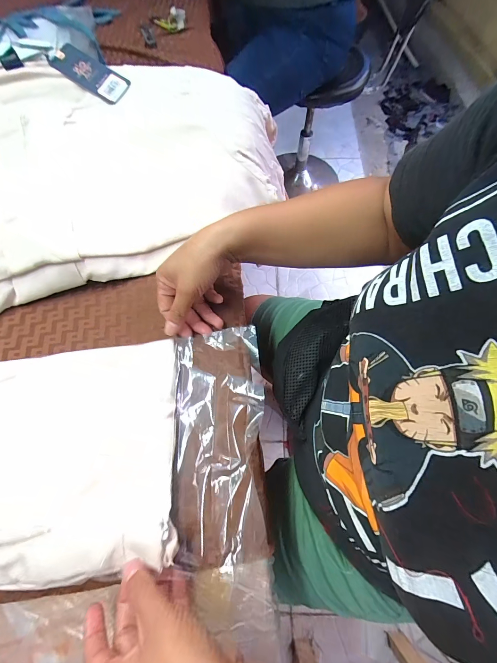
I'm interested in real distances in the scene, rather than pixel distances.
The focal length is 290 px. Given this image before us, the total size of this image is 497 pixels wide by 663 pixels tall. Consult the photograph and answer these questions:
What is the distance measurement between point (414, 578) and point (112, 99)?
0.608 meters

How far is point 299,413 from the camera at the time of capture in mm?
348

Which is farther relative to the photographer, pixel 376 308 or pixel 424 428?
pixel 376 308

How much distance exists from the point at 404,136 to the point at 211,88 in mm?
1509

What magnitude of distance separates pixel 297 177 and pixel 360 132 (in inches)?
22.67

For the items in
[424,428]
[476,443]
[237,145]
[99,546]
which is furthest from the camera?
[237,145]

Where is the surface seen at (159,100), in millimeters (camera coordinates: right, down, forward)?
(-125, -325, 404)

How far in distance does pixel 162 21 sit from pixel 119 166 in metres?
0.567

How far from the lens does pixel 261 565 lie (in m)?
0.262

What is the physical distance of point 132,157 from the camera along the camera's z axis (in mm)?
389

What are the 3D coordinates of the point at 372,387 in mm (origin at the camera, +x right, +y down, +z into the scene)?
(84, 38, 195)

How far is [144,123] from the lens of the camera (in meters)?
0.401

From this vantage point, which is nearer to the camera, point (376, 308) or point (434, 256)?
point (434, 256)

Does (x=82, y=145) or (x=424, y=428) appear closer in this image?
(x=424, y=428)

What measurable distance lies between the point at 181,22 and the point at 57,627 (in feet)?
3.366

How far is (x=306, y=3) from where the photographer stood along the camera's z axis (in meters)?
0.754

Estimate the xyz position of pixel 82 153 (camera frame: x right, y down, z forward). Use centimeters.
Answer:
(-21.9, -23.6, 37.9)

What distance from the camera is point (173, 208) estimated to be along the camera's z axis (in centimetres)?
36.9

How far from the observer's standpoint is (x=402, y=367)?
183mm

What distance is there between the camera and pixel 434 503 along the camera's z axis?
150 millimetres

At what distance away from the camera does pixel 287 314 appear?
0.532 m

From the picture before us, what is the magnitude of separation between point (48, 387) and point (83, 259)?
150 mm

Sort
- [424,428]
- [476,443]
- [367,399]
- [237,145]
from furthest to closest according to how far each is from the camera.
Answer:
[237,145] → [367,399] → [424,428] → [476,443]
